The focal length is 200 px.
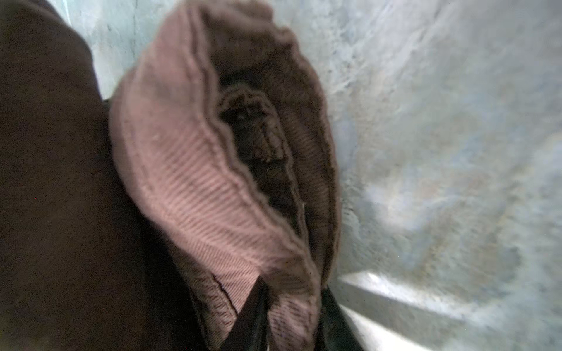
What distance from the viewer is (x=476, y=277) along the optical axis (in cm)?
5.6

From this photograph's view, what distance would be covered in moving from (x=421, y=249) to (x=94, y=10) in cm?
23.0

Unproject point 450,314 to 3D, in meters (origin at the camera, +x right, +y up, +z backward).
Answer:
(0.052, -0.043, -0.064)

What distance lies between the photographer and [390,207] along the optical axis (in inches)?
2.51

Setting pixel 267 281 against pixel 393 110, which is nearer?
pixel 393 110

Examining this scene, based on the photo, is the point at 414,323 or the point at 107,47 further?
the point at 107,47

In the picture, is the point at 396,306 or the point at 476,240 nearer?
the point at 476,240

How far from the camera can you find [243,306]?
73 mm

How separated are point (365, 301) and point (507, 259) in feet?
0.163

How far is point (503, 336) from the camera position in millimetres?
57

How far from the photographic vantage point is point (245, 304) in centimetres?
7.3

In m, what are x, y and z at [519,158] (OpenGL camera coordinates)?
(0.052, 0.003, -0.044)

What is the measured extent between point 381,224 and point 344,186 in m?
0.017

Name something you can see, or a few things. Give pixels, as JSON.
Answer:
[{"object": "hem", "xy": [198, 197]}]

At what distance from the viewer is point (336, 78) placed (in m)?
0.060

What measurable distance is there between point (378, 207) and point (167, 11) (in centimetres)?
12.3

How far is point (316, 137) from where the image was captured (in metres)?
0.069

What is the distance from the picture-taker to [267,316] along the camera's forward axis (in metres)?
0.078
